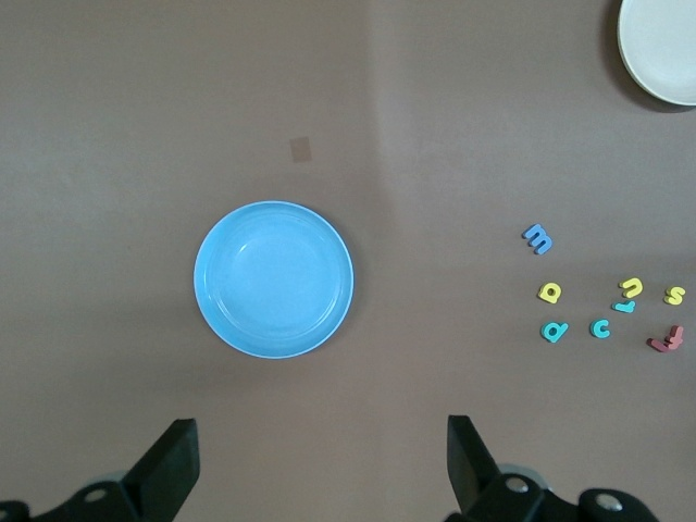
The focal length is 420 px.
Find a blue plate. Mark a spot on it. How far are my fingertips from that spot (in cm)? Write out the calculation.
Where the fingertips would meet: at (324, 425), depth ≈ 16.4 cm
Blue plate: at (274, 266), depth ≈ 54.1 cm
Forward = object depth - fingertip depth = 54.1 - 16.4 = 37.7 cm
Right of the fingertips ≈ -8.8 cm
Down from the fingertips ≈ -6.1 cm
Total distance = sqrt(forward^2 + right^2 + down^2) = sqrt(37.7^2 + (-8.8)^2 + (-6.1)^2) = 39.2 cm
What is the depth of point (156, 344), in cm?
55.2
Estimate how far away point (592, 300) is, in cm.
56.4
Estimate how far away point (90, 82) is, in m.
0.518
